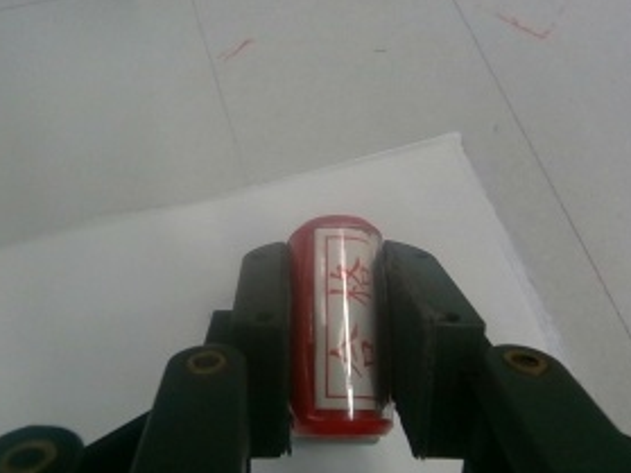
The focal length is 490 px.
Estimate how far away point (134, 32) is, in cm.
17.0
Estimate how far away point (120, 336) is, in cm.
13.4
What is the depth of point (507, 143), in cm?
15.9
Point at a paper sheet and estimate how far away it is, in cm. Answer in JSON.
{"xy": [93, 297], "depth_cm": 13.8}
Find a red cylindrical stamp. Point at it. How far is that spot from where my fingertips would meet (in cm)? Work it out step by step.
Where the fingertips would meet: pixel (329, 286), depth ≈ 11.2 cm
Red cylindrical stamp: pixel (340, 394), depth ≈ 8.2 cm
Forward = object depth - fingertip depth = 8.2 - 11.2 = -3.0 cm
Right of the fingertips ≈ -0.1 cm
Down from the fingertips ≈ 1.7 cm
Distance = √(forward² + right² + down²) = √((-3.0)² + (-0.1)² + 1.7²) = 3.4 cm
